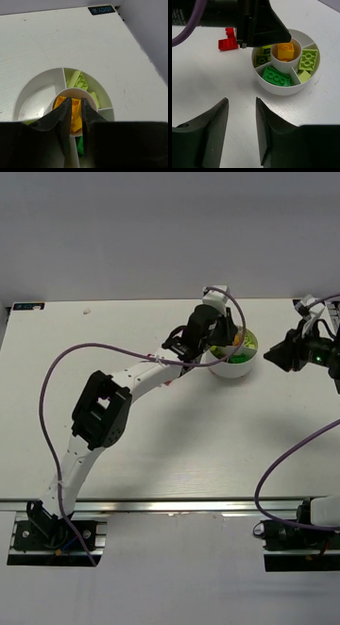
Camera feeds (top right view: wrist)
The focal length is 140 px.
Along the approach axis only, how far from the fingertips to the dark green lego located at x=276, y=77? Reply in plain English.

Along the gripper's pointing direction, the dark green lego located at x=276, y=77 lies ahead of the fingertips by 13.2 cm.

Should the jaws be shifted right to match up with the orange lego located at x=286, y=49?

Yes

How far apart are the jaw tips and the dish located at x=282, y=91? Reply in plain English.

The straight-line distance between the gripper tips and the dish located at x=282, y=91 is 17.8 cm.

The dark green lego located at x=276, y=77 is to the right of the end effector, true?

Yes

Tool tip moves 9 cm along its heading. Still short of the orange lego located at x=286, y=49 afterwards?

Yes

